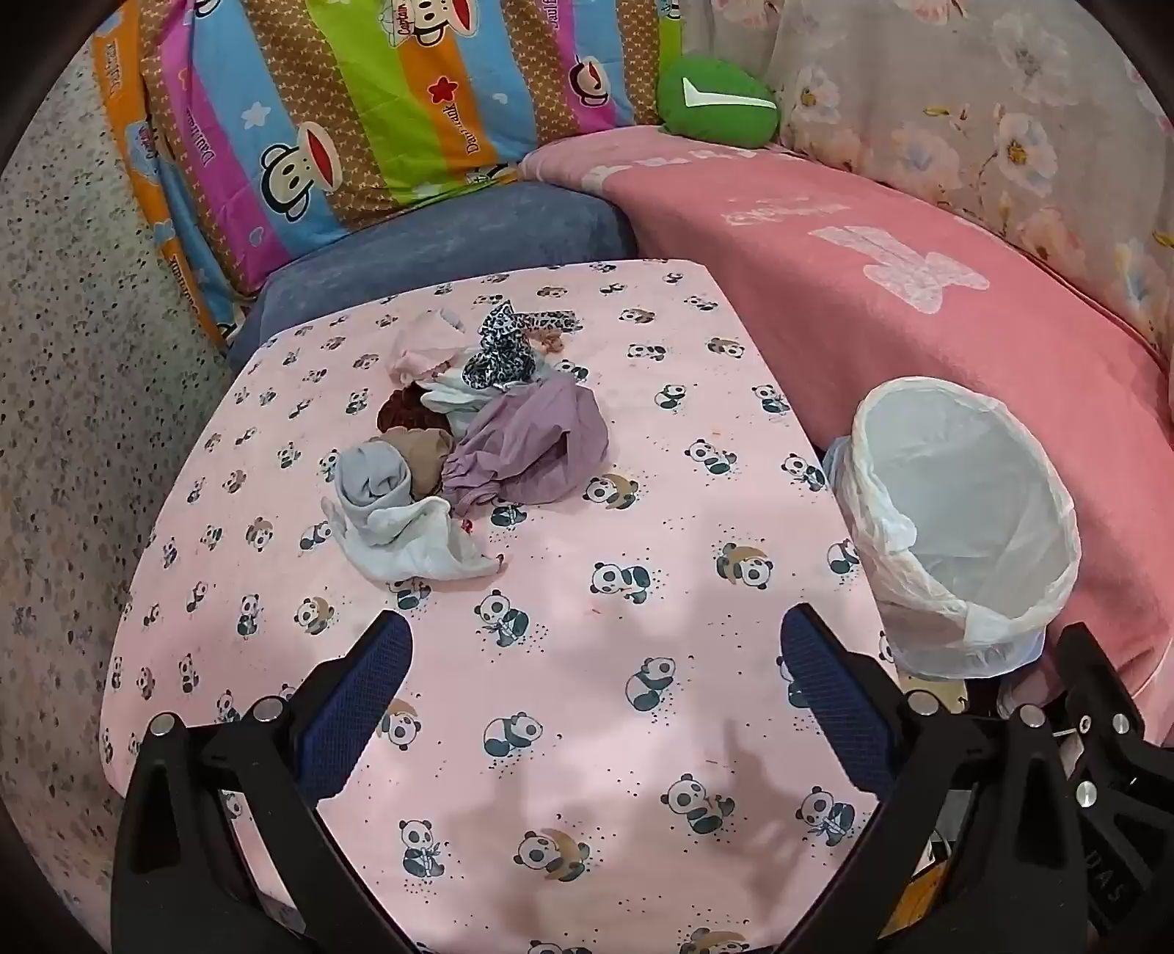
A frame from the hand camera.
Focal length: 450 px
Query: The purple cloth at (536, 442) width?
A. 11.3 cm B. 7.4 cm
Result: B
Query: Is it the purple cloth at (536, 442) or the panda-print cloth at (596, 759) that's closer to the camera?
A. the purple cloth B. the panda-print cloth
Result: B
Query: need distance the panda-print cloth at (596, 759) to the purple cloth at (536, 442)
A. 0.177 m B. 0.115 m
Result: A
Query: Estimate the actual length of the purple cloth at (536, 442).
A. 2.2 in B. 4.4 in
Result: B
